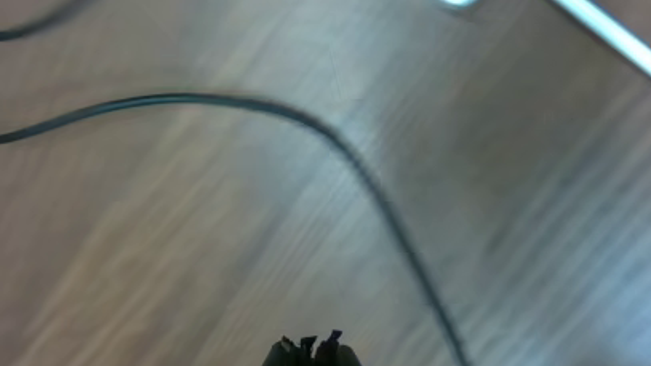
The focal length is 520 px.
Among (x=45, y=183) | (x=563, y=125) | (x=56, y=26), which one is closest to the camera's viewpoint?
(x=563, y=125)

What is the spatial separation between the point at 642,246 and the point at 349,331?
0.494 ft

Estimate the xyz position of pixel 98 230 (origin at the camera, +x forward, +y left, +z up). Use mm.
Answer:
(291, 128, -27)

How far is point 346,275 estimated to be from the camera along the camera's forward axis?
0.896ft

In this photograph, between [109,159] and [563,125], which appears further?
[109,159]

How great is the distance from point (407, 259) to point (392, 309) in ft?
0.094

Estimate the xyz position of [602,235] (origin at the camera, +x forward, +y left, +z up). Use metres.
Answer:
(0.248, -0.133, -0.025)

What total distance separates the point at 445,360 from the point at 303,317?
0.259 feet

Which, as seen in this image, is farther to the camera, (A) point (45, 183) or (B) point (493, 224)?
(A) point (45, 183)

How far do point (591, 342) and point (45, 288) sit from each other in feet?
0.995

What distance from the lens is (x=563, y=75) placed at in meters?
0.236

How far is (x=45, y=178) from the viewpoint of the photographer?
0.290 meters

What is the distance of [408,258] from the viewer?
266mm

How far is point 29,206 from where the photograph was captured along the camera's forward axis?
0.296m

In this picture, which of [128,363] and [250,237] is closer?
[250,237]

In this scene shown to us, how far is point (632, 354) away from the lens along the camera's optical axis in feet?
0.845

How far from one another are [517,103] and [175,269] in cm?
19.9

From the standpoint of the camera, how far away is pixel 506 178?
25.0 cm

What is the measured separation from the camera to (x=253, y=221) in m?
0.275

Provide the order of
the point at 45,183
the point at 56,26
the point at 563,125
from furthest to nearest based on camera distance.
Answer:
the point at 45,183, the point at 56,26, the point at 563,125

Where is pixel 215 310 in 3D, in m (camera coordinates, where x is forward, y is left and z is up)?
(0.290, 0.062, -0.071)

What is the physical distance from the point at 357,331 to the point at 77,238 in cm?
16.6

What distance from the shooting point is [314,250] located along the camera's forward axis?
273 millimetres
